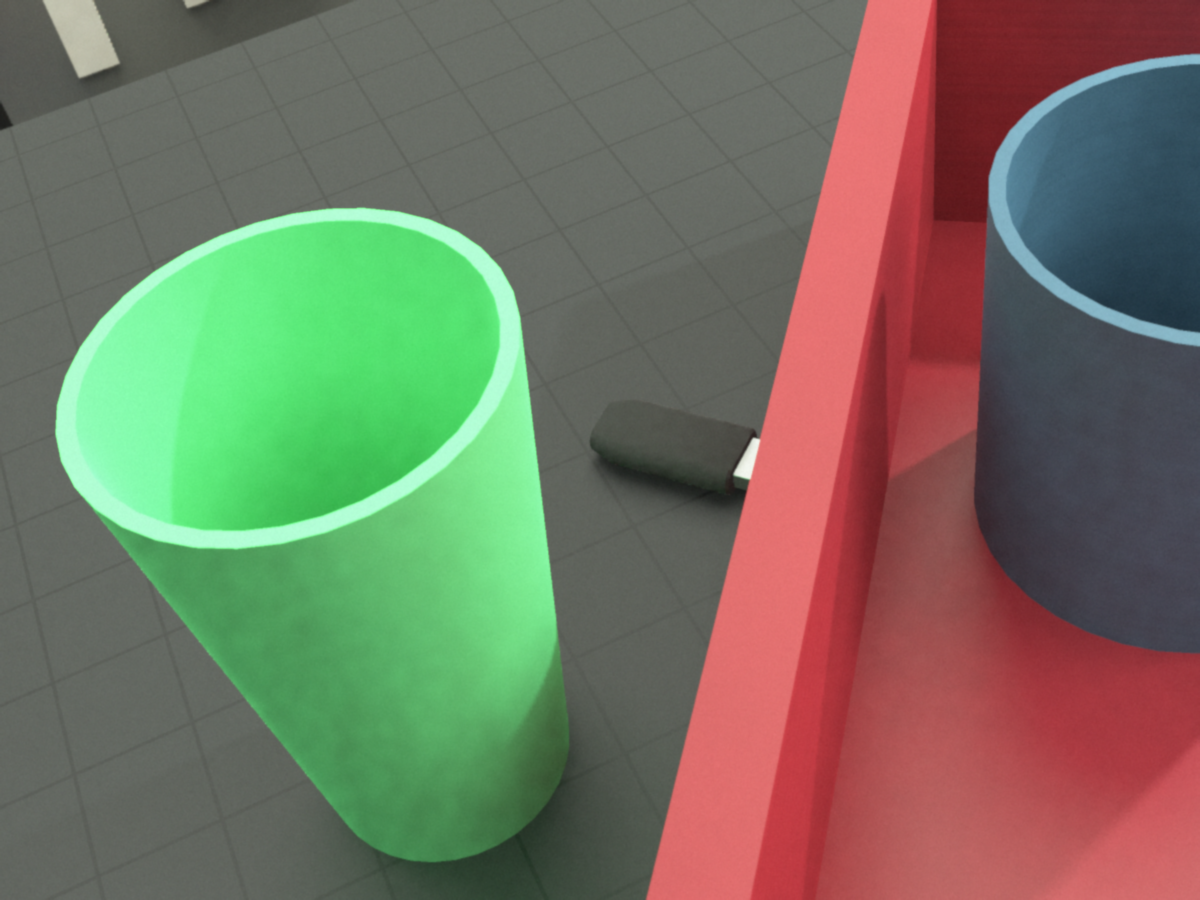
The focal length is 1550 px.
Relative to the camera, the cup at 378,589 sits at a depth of 22.7 centimeters.
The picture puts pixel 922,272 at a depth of 38.4 centimeters.
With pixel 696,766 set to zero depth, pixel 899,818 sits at 6.8 centimeters.
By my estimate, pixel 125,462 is 25.0 centimeters from the camera.
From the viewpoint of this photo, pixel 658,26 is 48.5 centimeters away.
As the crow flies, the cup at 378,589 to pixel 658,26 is 30.4 centimeters.
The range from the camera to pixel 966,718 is 30.4 centimeters.
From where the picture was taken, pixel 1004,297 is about 27.7 centimeters away.
